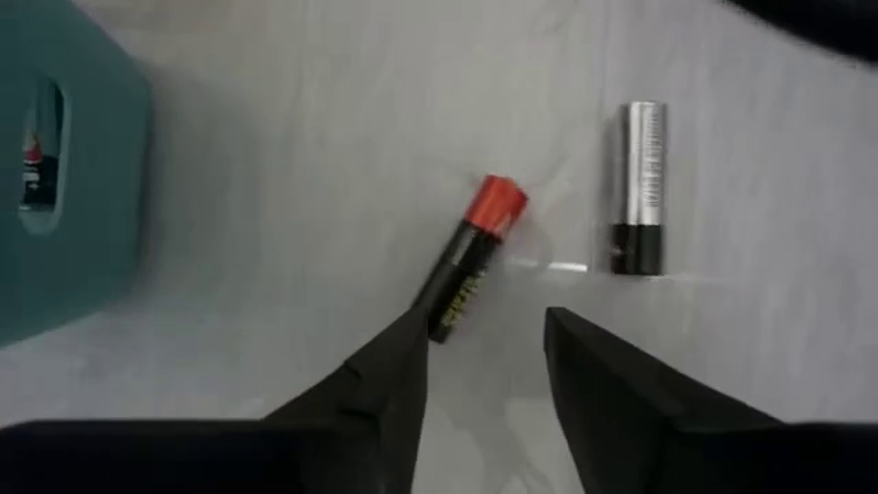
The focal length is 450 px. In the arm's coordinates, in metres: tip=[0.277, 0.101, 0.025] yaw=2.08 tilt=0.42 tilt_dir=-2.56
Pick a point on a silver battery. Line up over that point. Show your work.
Silver battery: at (638, 188)
Spot straight below the gripper: (479, 321)
Error right in the picture ≈ 0.043 m
Error up in the picture ≈ 0.037 m
Picture right, in the arm's axes = (cos(yaw), sin(yaw)) = (cos(2.08), sin(2.08)) = (-0.487, 0.873)
Picture up, in the arm's axes = (-sin(yaw), cos(yaw)) = (-0.873, -0.487)
Move = error right × picture right + error up × picture up = 0.043 × (-0.487, 0.873) + 0.037 × (-0.873, -0.487) = (-0.053, 0.020) m
Goal = tip + move = (0.277, 0.101) + (-0.053, 0.020) = (0.224, 0.121) m
Length of the move = √((-0.053)² + 0.020²) = 0.057 m
Lined up already (within 0.02 m)? 0.057 ≥ 0.02, so no
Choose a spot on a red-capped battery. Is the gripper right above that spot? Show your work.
Red-capped battery: at (469, 258)
Spot straight below the gripper: (479, 321)
Error right in the picture ≈ -0.003 m
Error up in the picture ≈ 0.018 m
Picture right, in the arm's axes = (cos(yaw), sin(yaw)) = (cos(2.08), sin(2.08)) = (-0.487, 0.873)
Picture up, in the arm's axes = (-sin(yaw), cos(yaw)) = (-0.873, -0.487)
Move = error right × picture right + error up × picture up = -0.003 × (-0.487, 0.873) + 0.018 × (-0.873, -0.487) = (-0.014, -0.011) m
Goal = tip + move = (0.277, 0.101) + (-0.014, -0.011) = (0.263, 0.090) m
Length of the move = √((-0.014)² + (-0.011)²) = 0.018 m
Lined up (within 0.02 m)? 0.018 < 0.02, so yes
